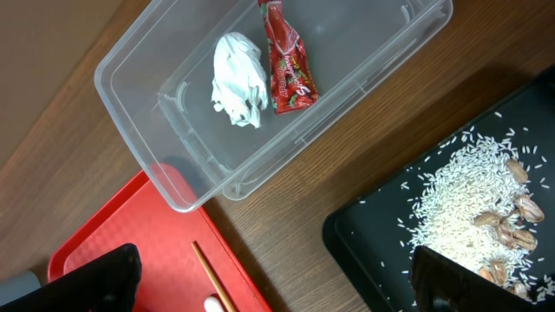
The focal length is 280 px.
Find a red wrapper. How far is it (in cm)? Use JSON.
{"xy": [293, 91], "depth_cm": 30.6}
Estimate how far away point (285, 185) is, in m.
0.334
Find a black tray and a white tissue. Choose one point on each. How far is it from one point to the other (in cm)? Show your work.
Black tray: at (362, 234), depth ≈ 30.6 cm
White tissue: at (239, 74), depth ≈ 31.6 cm
Offset across the image ≈ 22.2 cm
Depth offset = 31.6 - 30.6 = 1.0 cm
Total distance = sqrt(offset across the image^2 + depth offset^2) = sqrt(22.2^2 + 1.0^2) = 22.2 cm
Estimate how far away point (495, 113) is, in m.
0.268
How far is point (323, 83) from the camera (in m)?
0.318
